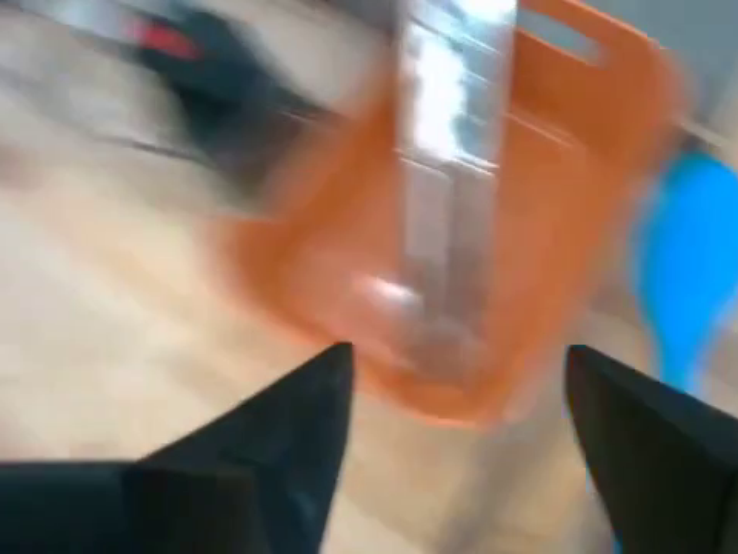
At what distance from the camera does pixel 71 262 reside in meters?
0.30

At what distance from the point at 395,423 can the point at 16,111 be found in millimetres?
300

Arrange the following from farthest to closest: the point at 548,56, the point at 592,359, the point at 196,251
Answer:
1. the point at 196,251
2. the point at 548,56
3. the point at 592,359

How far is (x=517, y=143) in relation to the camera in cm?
29.6

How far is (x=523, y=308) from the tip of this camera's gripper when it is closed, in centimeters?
17.2

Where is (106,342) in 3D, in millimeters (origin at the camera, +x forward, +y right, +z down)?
(282, -140, 35)

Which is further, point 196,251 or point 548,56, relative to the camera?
point 196,251

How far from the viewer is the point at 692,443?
0.06 metres

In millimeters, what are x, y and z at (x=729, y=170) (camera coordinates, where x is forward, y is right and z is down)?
(282, 217, -65)

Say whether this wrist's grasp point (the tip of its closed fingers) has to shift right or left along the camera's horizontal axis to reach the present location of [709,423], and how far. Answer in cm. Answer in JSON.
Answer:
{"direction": "right", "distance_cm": 2.5}

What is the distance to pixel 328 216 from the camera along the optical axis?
0.28 meters

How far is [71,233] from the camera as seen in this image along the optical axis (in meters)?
0.30

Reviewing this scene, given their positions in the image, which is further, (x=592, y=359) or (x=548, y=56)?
(x=548, y=56)

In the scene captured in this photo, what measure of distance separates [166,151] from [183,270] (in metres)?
0.08

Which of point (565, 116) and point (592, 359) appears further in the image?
point (565, 116)

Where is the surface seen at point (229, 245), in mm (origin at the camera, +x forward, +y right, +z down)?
(239, -64, -15)

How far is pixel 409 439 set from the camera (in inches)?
10.00

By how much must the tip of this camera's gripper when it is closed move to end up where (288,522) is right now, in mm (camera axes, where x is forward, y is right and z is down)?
(-39, -31, 14)

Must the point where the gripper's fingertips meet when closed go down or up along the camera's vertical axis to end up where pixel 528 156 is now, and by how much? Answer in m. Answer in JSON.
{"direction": "up", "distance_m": 0.091}

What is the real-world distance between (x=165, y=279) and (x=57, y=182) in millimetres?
94

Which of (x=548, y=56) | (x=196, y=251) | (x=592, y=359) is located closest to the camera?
(x=592, y=359)

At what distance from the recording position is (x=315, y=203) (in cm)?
27.8

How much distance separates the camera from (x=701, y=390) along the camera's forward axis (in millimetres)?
249

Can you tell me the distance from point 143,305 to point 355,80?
18.3 cm

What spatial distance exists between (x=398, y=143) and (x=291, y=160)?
65 millimetres

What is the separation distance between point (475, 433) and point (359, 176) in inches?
6.16

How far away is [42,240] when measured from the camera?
0.992ft
